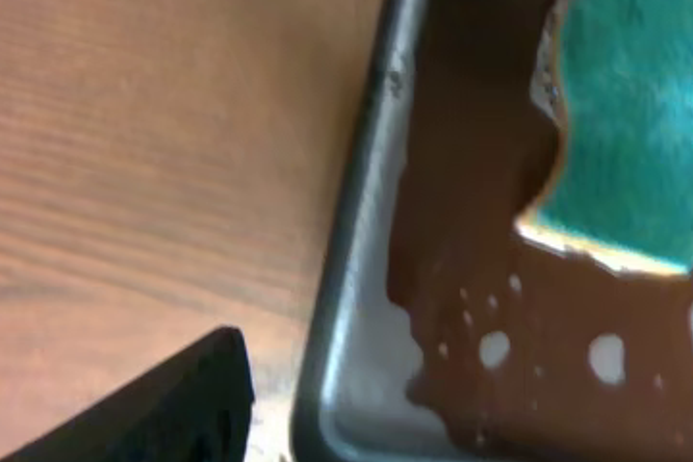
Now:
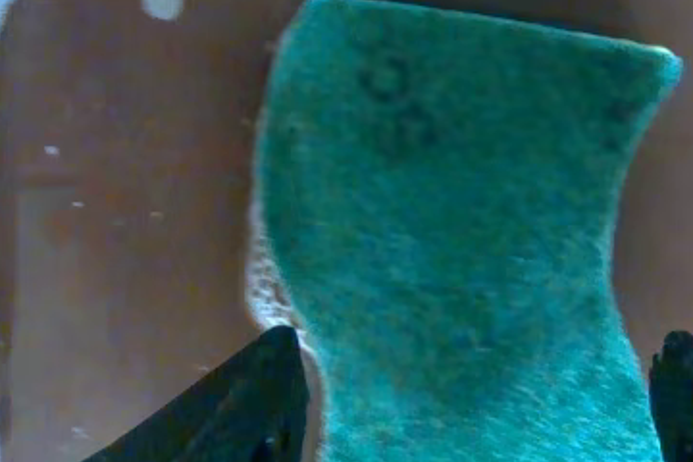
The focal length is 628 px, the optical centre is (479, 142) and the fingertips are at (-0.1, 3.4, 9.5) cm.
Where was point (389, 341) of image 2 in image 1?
[610, 100]
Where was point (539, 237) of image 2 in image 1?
[676, 72]
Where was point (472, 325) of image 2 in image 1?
[646, 98]
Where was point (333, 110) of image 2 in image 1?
[597, 5]
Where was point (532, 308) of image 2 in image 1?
[668, 100]
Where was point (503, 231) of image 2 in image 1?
[663, 65]
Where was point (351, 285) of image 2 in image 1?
[596, 75]
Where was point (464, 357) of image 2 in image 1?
[642, 110]
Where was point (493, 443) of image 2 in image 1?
[649, 150]
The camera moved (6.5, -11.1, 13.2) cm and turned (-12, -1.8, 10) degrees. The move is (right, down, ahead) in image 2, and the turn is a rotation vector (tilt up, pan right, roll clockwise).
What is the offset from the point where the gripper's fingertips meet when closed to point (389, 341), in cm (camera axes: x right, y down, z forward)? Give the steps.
Same point in image 1: (610, 100)
Lens distortion: small
Without the rotation = (610, 100) rotated by (12, 1.8, -10) degrees = (615, -62)
Disparity in y = -62 - 341 = -403 px
Pixels from centre = -62 - 142 = -204 px
Depth = (focal length × move down - pixels from centre × move ahead) / disparity = (628 × (-11.1) - (-204) × 13.2) / (-403) = (-6970.8 - (-2692.8)) / (-403) = -4278 / (-403) = 10.6 cm
Right of the camera = (x - centre x) × depth / focal length = (389 - 479) × 10.6 / 628 = -1.5 cm
Down from the camera = (y - centre y) × depth / focal length = (341 - 142) × 10.6 / 628 = 3.4 cm
Offset = (right, down, depth) - fingertips = (-1.5, 3.4, 10.6) - (-0.1, 3.4, 9.5) = (-1.4, 0.0, 1.1) cm
Would closing now pinch that exact spot? maybe
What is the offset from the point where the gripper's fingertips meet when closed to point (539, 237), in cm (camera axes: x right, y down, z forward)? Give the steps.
Same point in image 1: (676, 72)
Lens distortion: small
Without the rotation = (676, 72) rotated by (12, 1.8, -10) degrees = (681, -105)
Disparity in y = -105 - 237 = -342 px
Pixels from centre = -105 - 142 = -247 px
Depth = (focal length × move down - pixels from centre × move ahead) / disparity = (628 × (-11.1) - (-247) × 13.2) / (-342) = (-6970.8 - (-3260.4)) / (-342) = -3710.4 / (-342) = 10.8 cm
Right of the camera = (x - centre x) × depth / focal length = (539 - 479) × 10.8 / 628 = 1.0 cm
Down from the camera = (y - centre y) × depth / focal length = (237 - 142) × 10.8 / 628 = 1.6 cm
Offset = (right, down, depth) - fingertips = (1.0, 1.6, 10.8) - (-0.1, 3.4, 9.5) = (1.1, -1.8, 1.3) cm
Would closing now pinch that exact spot? no
